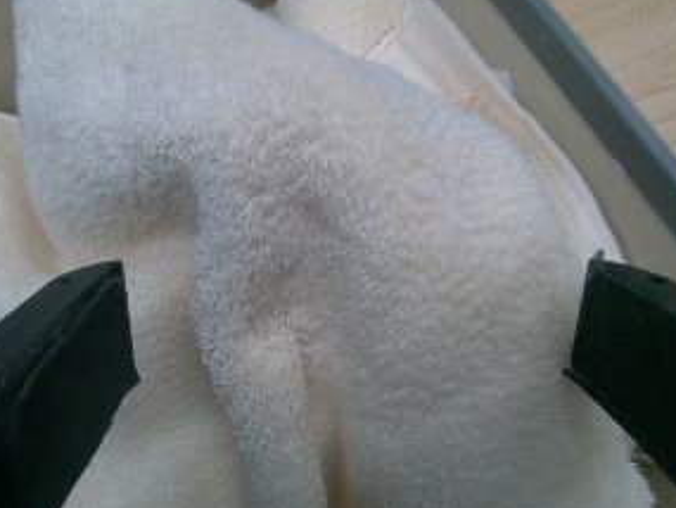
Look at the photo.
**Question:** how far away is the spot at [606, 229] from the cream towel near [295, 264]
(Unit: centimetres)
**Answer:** 9.6

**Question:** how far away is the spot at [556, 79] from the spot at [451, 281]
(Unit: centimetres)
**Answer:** 8.2

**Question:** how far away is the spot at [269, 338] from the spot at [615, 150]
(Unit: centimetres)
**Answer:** 10.3

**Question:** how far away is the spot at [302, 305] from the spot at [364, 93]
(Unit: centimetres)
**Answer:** 4.2

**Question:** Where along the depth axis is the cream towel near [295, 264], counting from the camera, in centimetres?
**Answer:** 9.6

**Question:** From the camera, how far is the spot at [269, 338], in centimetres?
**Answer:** 10.1

